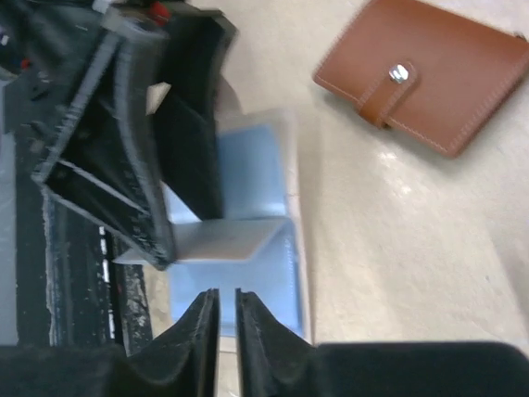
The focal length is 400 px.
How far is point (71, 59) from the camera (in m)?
0.179
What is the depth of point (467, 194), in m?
0.226
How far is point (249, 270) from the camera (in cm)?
26.9
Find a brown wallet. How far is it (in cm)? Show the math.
Pixel: (426, 68)
Endpoints: (387, 126), (460, 16)
Apparent size = sqrt((460 - 387)^2 + (126 - 16)^2) = 132 px
Actual size: about 7.6 cm
Depth = focal length * actual size / apparent size = 400 * 7.6 / 132 = 23.0 cm
